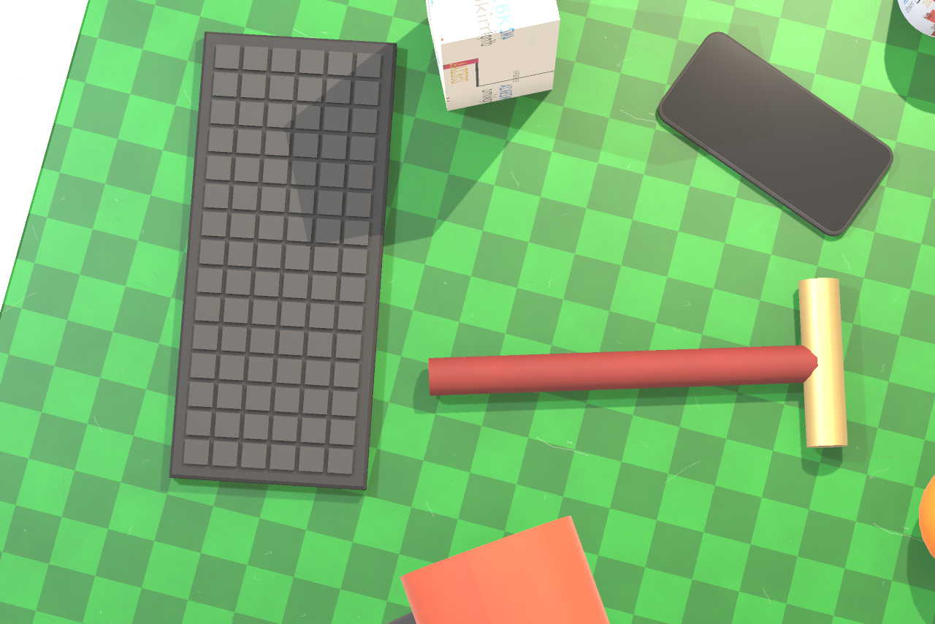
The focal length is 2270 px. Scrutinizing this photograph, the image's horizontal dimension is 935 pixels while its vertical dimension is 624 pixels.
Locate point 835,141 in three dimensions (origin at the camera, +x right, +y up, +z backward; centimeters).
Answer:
(24.7, 11.4, -152.2)

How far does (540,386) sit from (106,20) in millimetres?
388

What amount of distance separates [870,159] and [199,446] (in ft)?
1.594

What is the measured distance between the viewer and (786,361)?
1.487 m

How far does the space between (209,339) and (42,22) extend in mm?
766

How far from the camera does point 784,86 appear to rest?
5.010 feet

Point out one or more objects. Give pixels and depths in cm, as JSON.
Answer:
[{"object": "keyboard", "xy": [284, 261], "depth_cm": 151.1}]

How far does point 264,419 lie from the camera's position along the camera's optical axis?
1496 mm

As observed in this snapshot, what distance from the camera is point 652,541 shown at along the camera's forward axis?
150.0cm

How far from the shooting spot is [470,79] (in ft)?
4.773

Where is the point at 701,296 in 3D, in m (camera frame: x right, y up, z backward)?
(0.157, 0.011, -1.519)

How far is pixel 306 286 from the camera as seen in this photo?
4.941 ft

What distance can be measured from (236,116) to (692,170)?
0.309 metres

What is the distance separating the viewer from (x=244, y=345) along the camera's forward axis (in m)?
1.502

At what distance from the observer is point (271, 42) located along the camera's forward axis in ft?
5.017

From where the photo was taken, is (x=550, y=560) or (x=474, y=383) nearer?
(x=550, y=560)
